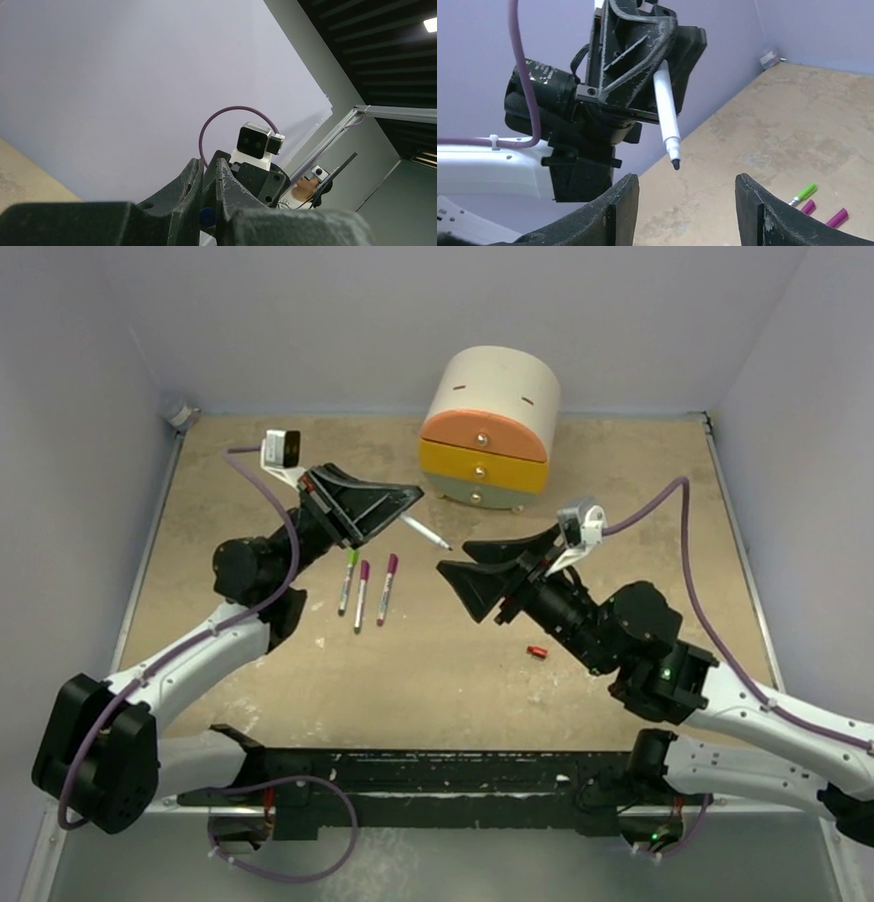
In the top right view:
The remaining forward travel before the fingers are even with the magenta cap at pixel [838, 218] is 13 cm.
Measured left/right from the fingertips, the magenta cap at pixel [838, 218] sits 24 cm to the right.
